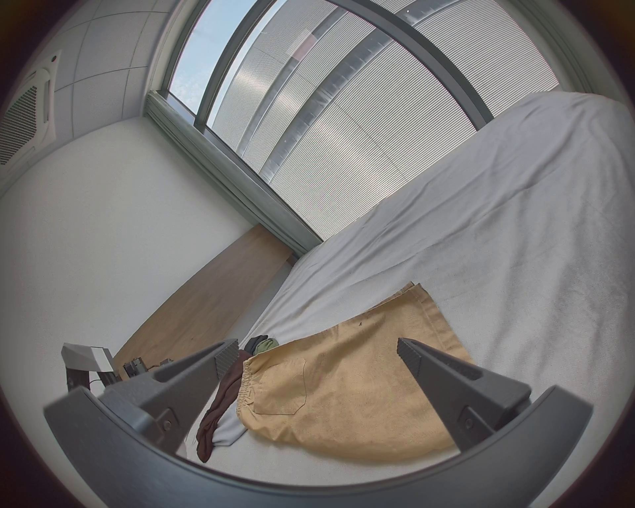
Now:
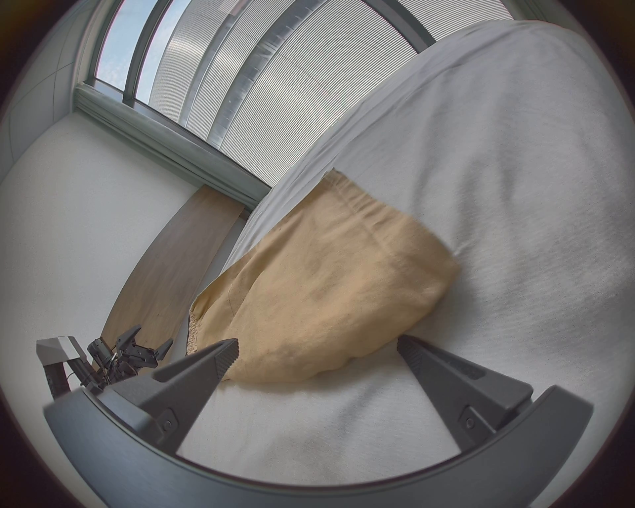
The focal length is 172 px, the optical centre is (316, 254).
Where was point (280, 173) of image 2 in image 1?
[330, 226]
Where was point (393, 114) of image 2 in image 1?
[471, 232]
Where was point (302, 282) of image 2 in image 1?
[400, 397]
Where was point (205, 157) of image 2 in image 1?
[265, 200]
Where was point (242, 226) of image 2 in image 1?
[288, 270]
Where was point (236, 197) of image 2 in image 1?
[287, 242]
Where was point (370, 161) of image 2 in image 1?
[454, 290]
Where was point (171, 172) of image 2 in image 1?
[229, 204]
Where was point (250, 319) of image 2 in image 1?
[341, 409]
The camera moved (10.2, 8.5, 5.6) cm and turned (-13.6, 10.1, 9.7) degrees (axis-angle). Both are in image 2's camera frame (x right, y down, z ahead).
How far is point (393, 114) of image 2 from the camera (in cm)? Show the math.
Match in image 1: (471, 232)
Lens distortion: too large to triangulate
Estimated depth ≈ 22.5 cm
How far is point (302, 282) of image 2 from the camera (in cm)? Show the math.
Match in image 1: (400, 397)
Lens distortion: too large to triangulate
Estimated depth ≈ 14.4 cm
